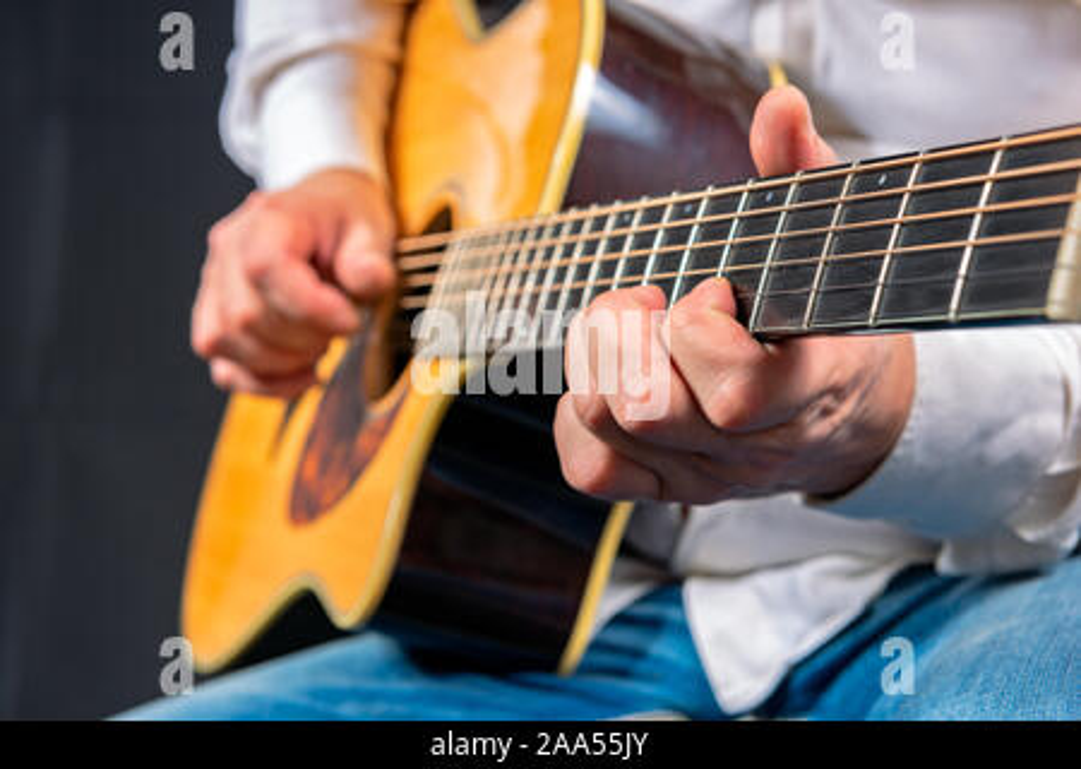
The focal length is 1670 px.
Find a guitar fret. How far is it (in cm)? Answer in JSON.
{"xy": [971, 236], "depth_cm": 44.9}
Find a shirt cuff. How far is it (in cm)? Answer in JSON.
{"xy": [966, 436], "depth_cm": 61.9}
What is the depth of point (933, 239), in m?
0.459
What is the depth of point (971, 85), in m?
0.657
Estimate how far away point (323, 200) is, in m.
0.868
